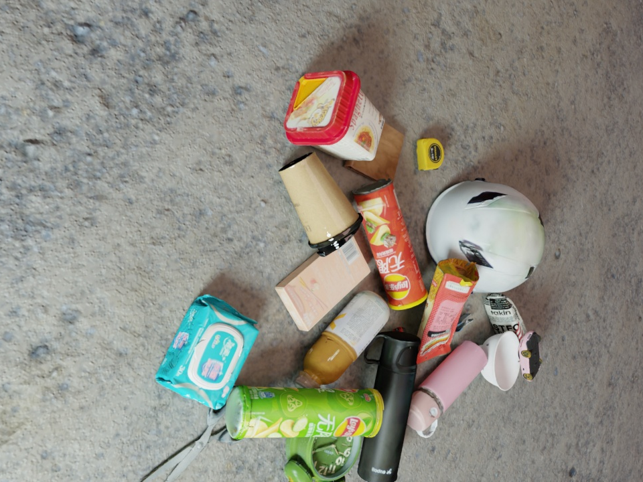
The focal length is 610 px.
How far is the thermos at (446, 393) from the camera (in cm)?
114.5
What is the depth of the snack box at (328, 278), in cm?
96.5
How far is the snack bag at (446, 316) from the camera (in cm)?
110.3
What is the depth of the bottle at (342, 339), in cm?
96.4
